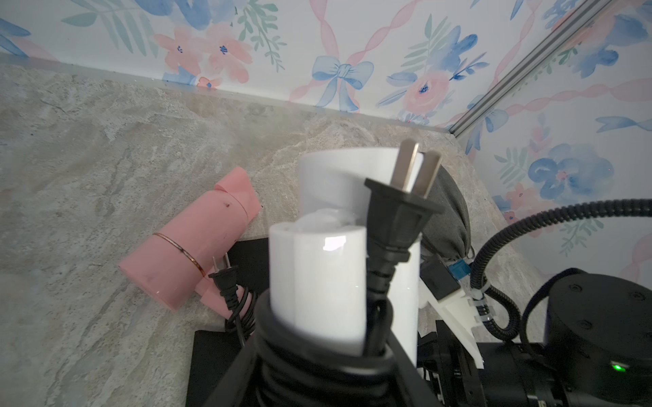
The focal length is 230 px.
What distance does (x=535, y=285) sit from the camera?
1.805 ft

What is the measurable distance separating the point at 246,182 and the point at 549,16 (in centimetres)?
76.3

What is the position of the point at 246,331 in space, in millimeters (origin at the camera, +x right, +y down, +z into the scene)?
(-77, 120, 236)

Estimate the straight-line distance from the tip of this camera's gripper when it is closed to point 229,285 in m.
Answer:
0.17

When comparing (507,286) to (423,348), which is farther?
(507,286)

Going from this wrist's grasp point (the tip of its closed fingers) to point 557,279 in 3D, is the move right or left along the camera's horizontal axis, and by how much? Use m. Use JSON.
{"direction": "right", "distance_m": 0.176}

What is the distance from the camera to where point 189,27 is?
35.2cm

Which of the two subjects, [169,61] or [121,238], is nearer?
[121,238]

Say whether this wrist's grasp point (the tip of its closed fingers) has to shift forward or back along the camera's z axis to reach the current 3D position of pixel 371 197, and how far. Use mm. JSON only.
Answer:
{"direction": "back", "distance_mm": 23}

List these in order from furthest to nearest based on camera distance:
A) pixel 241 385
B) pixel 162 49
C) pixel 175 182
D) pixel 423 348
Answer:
pixel 162 49 > pixel 175 182 > pixel 423 348 > pixel 241 385

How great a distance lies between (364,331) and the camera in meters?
0.07

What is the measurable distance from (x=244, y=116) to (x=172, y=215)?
0.700 ft

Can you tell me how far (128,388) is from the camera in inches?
8.26

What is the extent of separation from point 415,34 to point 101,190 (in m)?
0.59

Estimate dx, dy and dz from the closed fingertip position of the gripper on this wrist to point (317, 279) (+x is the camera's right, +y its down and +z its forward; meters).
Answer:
(-0.001, -0.032, -0.032)

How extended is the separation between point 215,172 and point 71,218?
16.0cm

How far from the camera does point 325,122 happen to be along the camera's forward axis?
504 mm

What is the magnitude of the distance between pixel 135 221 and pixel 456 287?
36.5 centimetres

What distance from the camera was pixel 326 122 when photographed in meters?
0.51

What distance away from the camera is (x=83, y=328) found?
21.5 cm

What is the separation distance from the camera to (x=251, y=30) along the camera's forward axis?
0.38m

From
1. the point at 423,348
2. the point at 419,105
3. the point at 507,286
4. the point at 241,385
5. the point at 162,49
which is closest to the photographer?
the point at 241,385

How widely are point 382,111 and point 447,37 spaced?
0.646 ft

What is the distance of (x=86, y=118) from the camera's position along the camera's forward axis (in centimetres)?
30.4

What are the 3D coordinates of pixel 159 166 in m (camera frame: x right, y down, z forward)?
(-0.223, -0.053, 0.314)

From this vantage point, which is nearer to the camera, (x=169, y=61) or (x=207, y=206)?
(x=207, y=206)

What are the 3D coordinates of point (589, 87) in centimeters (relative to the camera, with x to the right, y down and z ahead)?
(62.7, -26.4, 53.2)
